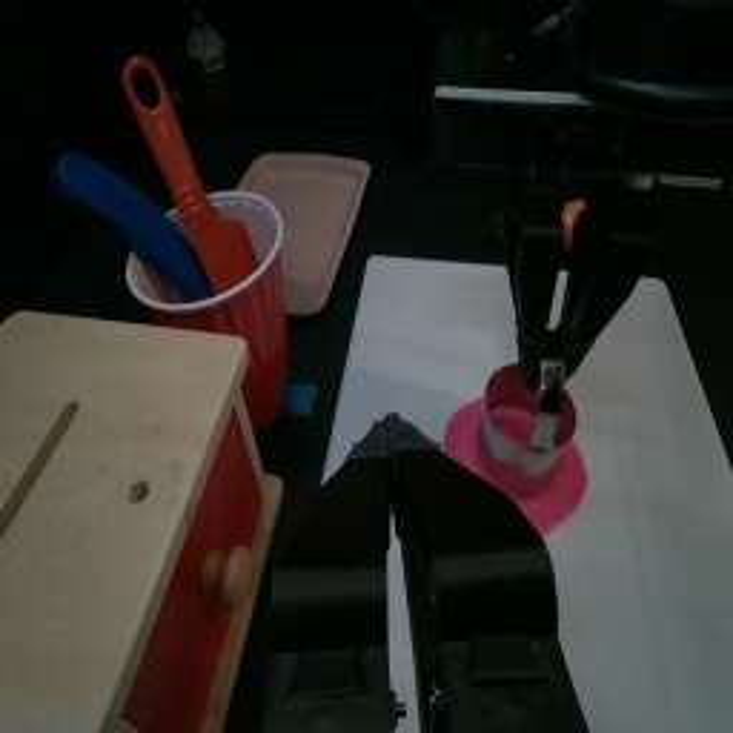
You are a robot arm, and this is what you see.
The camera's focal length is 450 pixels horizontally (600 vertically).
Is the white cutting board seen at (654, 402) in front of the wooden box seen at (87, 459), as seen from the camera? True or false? false
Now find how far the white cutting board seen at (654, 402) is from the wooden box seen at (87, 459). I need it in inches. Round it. 14 in
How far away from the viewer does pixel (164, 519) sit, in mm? 176 mm
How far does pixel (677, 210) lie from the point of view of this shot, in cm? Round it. 45 cm
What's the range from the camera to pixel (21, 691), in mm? 145 mm
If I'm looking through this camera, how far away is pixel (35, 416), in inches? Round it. 8 in
